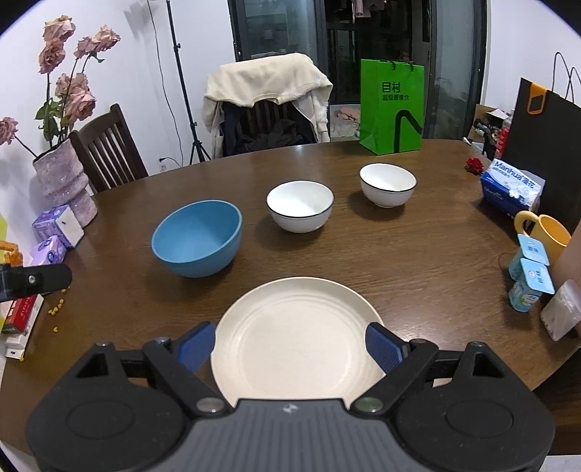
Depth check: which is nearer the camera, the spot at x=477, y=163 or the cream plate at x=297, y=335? The cream plate at x=297, y=335.
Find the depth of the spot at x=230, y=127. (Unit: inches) Around 52.1 in.
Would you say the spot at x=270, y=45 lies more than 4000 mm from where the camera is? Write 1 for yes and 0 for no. 0
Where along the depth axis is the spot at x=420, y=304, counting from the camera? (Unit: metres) Around 0.369 m.
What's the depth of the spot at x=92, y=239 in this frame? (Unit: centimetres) Around 55.4 cm.
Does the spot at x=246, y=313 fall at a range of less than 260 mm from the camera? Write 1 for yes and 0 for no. 0
